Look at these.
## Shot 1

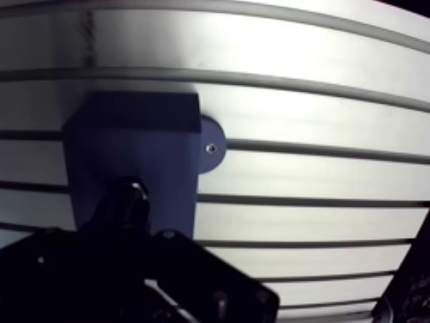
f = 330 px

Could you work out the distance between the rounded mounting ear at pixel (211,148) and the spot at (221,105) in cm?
3.2 cm
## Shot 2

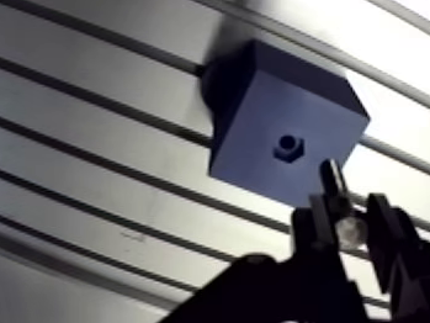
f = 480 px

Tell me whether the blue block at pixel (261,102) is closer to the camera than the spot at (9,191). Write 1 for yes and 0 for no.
1
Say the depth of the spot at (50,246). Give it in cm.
42.1 cm
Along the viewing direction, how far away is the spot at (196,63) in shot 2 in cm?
32.7 cm
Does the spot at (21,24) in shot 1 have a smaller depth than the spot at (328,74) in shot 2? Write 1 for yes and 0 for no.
1
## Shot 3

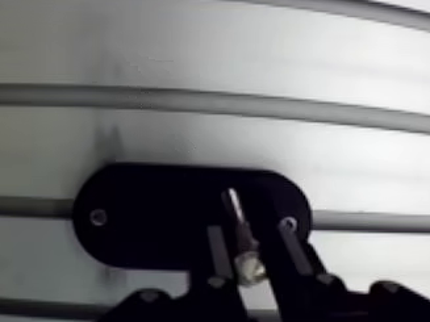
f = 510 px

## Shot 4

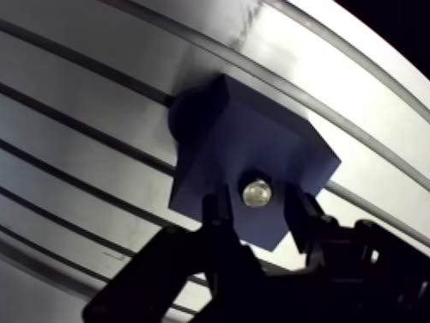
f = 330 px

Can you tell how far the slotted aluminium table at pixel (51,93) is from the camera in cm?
22.8 cm
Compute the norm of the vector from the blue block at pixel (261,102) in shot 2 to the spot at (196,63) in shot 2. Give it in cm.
8.2 cm
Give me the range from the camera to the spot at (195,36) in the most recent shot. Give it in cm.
21.9 cm
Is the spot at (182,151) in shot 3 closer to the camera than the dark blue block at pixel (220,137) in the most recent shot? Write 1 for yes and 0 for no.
0
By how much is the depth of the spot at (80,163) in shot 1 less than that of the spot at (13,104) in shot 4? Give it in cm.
6.2 cm
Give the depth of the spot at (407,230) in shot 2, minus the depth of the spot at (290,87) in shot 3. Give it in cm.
-7.7 cm
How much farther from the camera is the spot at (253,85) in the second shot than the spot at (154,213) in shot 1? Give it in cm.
7.3 cm
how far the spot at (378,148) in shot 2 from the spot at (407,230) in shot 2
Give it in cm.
22.7 cm
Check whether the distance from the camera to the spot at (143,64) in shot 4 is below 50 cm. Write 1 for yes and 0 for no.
1
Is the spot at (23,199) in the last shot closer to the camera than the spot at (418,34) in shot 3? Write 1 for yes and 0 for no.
0
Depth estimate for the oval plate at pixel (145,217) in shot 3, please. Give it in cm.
20.8 cm
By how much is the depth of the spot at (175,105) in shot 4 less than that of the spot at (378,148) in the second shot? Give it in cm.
12.9 cm
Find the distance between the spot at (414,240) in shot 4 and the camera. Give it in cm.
29.9 cm
